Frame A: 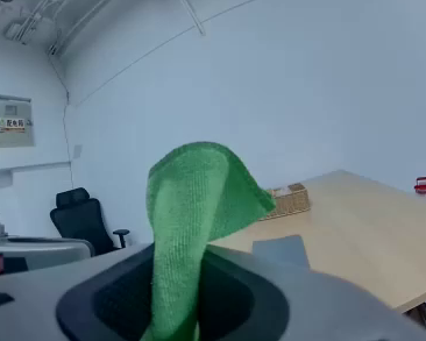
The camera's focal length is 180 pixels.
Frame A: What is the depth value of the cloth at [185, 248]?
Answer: 0.08 m.
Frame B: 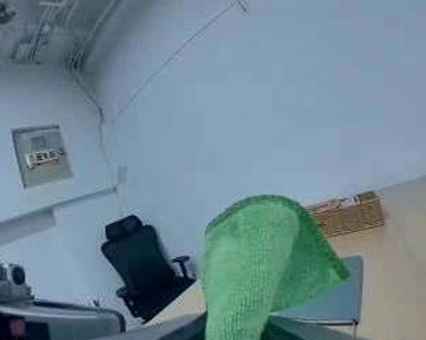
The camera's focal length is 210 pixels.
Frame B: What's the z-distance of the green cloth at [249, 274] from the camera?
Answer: 0.08 m.
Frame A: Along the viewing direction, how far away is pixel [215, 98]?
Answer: 1.24 m.
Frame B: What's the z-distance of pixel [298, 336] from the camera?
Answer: 0.06 m.
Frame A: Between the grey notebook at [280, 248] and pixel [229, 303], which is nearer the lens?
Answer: Pixel [229, 303].
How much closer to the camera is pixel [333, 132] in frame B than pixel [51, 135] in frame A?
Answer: 0.41 m.
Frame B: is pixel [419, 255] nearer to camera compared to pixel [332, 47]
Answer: Yes.
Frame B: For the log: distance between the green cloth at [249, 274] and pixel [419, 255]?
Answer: 0.49 m.
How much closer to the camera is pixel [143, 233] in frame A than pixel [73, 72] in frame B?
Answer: 0.68 m.
